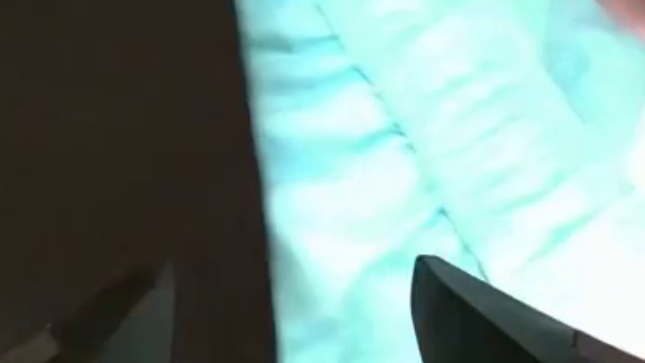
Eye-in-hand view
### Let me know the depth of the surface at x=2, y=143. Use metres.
0.215m.

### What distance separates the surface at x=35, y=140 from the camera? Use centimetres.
21.8cm.

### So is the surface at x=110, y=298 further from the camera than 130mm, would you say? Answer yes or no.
No.

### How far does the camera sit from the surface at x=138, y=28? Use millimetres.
223mm.

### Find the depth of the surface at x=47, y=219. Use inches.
8.7in.

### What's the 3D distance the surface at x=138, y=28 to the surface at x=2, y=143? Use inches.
2.9in.

